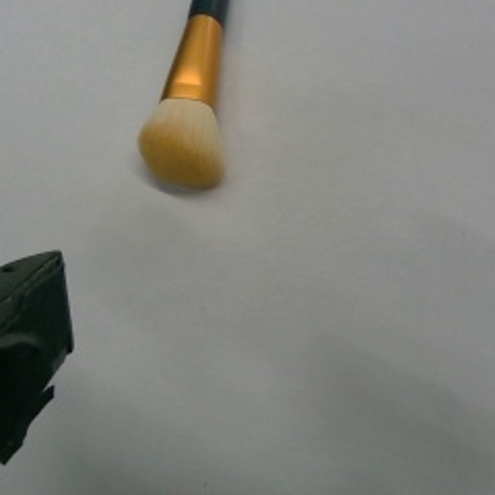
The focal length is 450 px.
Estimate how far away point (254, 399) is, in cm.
14.3
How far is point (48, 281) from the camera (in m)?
0.083
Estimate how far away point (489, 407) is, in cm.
13.3
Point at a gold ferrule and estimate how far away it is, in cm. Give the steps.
Location: (194, 77)
Edge pixels: (176, 55), (218, 63)
Apparent size = √((218 - 176)² + (63 - 55)²) = 43 px
True size ≈ 1.8 cm
Distance from the camera = focal length · true size / apparent size = 450 · 1.8 / 43 = 18.8 cm
